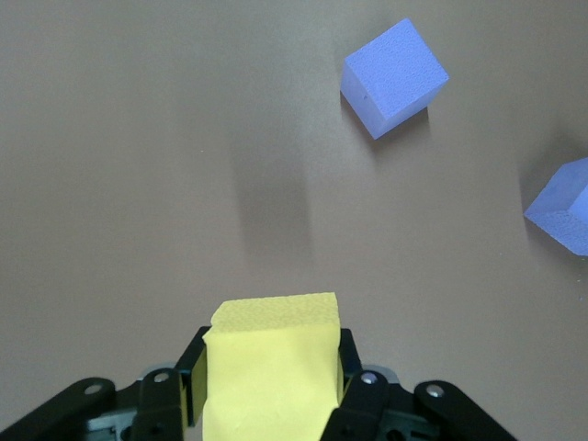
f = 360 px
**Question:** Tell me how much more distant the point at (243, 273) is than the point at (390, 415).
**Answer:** roughly 246 millimetres

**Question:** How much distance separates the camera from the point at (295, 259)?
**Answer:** roughly 342 millimetres

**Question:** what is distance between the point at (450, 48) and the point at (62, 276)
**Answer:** roughly 443 millimetres

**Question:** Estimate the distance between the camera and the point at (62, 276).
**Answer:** roughly 357 millimetres

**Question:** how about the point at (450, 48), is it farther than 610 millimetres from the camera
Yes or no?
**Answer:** no

